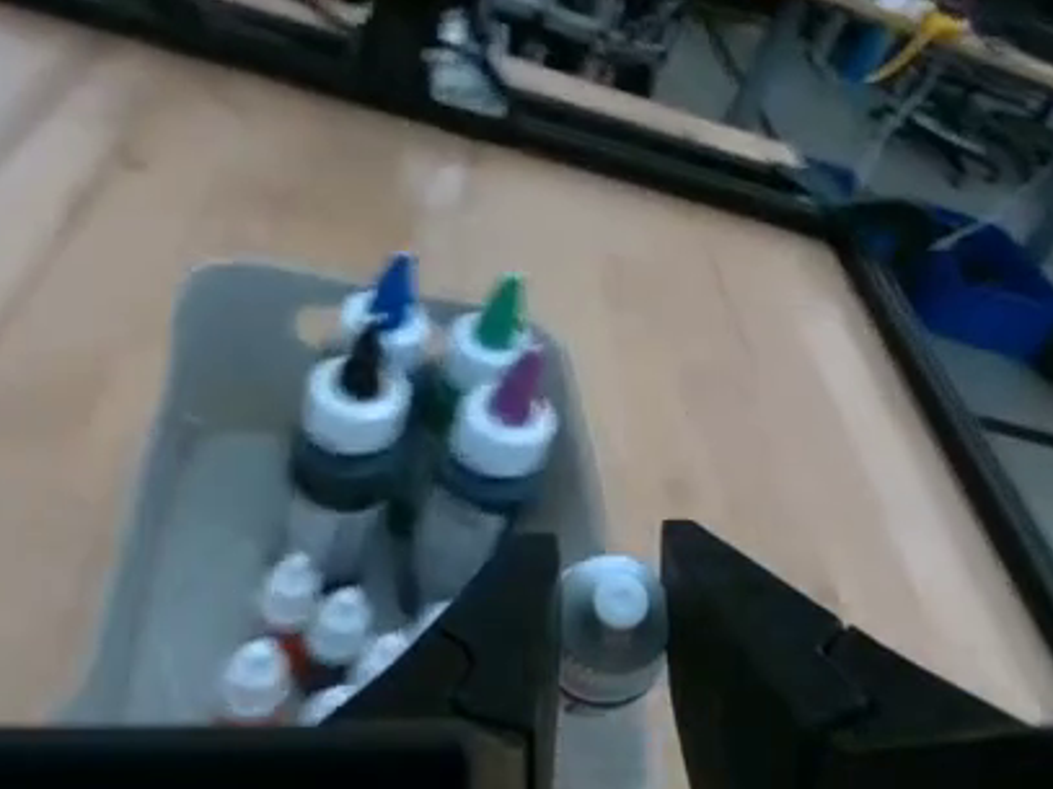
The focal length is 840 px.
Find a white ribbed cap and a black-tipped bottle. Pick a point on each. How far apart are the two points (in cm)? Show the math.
White ribbed cap: pixel (254, 686), depth ≈ 22.7 cm
Black-tipped bottle: pixel (358, 394), depth ≈ 23.9 cm
Gap across the image ≈ 8.4 cm
Depth gap = 23.9 - 22.7 = 1.2 cm
Total distance = √(gap across the image² + depth gap²) = √(8.4² + 1.2²) = 8.5 cm
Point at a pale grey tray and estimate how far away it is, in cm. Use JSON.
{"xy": [208, 500], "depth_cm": 31.2}
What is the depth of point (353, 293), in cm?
31.9
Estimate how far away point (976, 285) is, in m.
2.441
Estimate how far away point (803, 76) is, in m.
3.616
